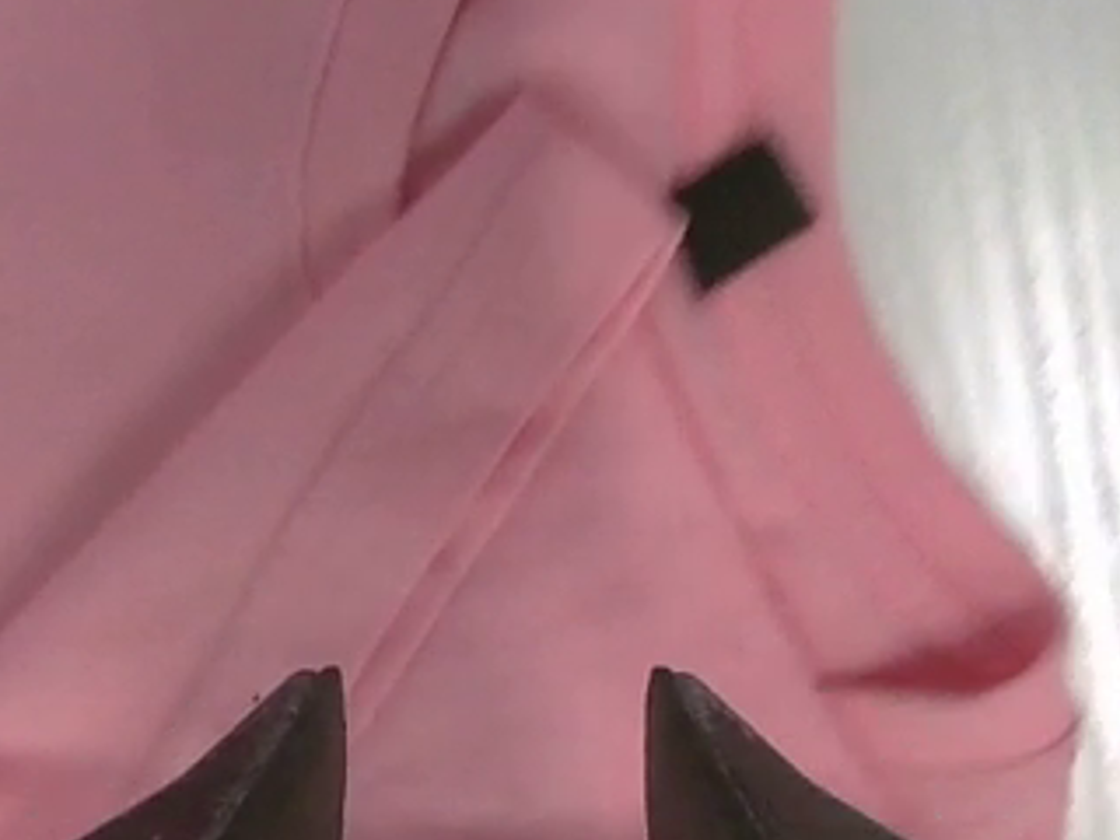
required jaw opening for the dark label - 2.0 centimeters
